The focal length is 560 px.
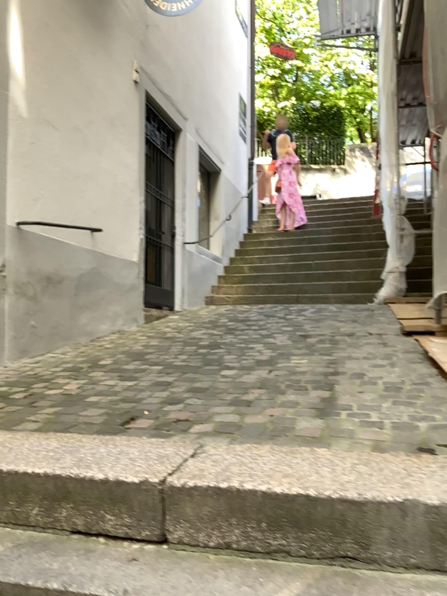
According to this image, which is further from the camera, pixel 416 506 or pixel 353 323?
pixel 353 323

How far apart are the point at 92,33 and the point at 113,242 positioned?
165 centimetres

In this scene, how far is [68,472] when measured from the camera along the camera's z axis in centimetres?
156

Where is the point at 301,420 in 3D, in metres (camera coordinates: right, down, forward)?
(0.28, 0.44, 2.01)

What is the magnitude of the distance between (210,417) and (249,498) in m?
0.73

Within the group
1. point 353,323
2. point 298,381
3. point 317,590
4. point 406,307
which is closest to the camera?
point 317,590

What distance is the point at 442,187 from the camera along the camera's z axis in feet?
11.4

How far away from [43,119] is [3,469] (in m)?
2.81

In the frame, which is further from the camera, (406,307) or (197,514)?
(406,307)

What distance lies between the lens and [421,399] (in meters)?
2.21

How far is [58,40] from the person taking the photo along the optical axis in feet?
13.2

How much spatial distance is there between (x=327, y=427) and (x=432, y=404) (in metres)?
0.50

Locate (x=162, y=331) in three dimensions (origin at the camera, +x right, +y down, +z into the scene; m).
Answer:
(-0.50, 0.27, 4.63)

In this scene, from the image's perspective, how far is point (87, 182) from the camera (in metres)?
4.35

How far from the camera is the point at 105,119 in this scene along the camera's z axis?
4.62m

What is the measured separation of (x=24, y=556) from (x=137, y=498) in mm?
306

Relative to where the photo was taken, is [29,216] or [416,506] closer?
[416,506]

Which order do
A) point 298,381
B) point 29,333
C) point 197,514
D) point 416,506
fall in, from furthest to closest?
1. point 29,333
2. point 298,381
3. point 197,514
4. point 416,506

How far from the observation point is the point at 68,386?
2.74 metres

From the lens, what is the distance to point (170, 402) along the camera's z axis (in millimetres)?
2367

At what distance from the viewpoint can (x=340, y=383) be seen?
2.55 m

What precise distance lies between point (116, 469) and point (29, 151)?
2.69m

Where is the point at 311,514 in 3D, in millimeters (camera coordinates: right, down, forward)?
(213, 520, 1346)
